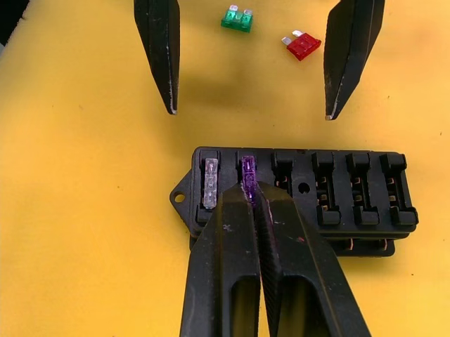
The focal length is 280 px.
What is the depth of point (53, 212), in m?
0.122
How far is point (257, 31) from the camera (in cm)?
17.1
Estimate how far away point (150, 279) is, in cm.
11.6
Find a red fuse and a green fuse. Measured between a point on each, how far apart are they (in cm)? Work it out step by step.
Red fuse: pixel (305, 43), depth ≈ 16.5 cm
Green fuse: pixel (236, 20), depth ≈ 16.7 cm
Difference across the image ≈ 4.4 cm
Depth difference = 16.7 - 16.5 = 0.2 cm
Total distance = √(difference across the image² + depth difference²) = √(4.4² + 0.2²) = 4.4 cm
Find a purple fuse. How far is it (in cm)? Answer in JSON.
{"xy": [249, 168], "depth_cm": 10.9}
